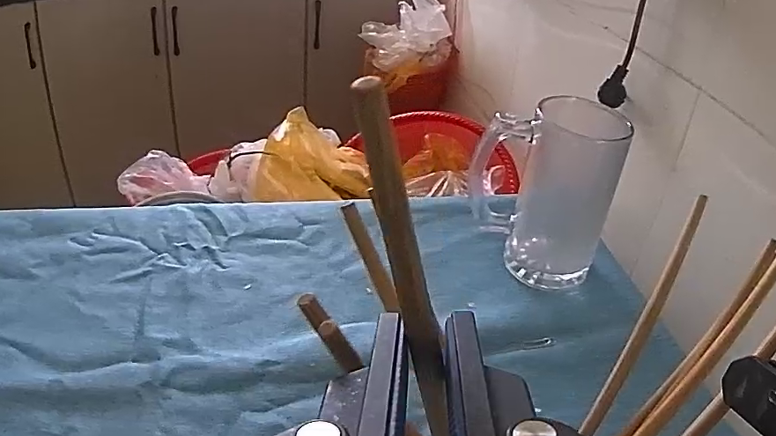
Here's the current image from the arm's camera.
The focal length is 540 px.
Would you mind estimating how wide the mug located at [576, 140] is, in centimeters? 12.1 centimeters
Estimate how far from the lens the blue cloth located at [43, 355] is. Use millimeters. 314 millimeters
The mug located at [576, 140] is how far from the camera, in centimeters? 39.3 centimeters
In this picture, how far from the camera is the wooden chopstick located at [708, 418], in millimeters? 163 millimeters
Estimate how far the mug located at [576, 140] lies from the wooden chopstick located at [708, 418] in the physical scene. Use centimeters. 25.9 centimeters
